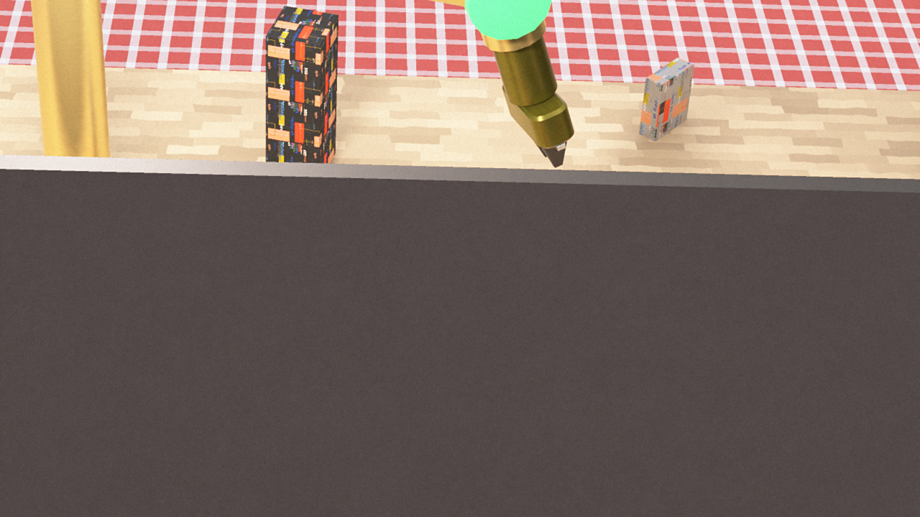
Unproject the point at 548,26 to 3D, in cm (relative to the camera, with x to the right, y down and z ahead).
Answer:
(17.3, -45.2, 416.9)

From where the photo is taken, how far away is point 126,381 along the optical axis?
1.856 m

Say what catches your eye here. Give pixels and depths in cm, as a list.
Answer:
- box (301,87): 254.2 cm

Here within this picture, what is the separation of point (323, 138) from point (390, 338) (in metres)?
0.803

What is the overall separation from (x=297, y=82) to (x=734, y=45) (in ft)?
5.837

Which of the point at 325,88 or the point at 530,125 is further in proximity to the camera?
the point at 325,88

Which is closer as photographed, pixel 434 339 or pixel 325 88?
pixel 434 339

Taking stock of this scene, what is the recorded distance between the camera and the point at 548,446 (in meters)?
1.917

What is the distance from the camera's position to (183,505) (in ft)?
6.386

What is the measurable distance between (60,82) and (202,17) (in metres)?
1.951

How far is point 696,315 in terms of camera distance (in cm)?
183.3

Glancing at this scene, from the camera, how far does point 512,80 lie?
2359 mm

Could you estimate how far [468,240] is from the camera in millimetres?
1777

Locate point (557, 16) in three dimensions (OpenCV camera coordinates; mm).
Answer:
(192, -477, 4204)

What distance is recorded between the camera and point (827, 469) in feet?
6.384

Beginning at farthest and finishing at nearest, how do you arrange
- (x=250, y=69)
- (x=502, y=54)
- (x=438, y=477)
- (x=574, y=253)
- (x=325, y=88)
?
(x=250, y=69), (x=325, y=88), (x=502, y=54), (x=438, y=477), (x=574, y=253)

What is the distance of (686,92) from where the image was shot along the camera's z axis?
2.754 m

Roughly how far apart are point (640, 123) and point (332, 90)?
1.359 ft
